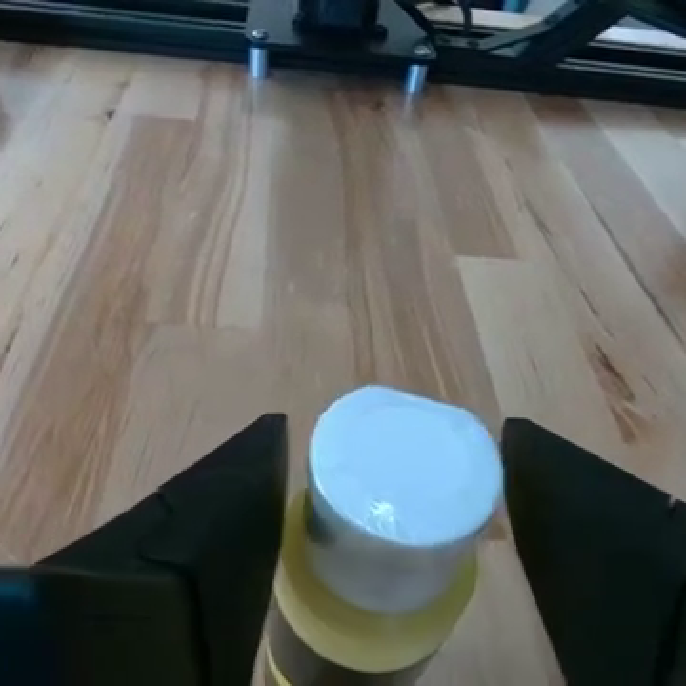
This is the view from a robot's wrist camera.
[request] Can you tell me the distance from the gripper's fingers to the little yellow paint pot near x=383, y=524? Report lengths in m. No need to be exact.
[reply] 0.03 meters
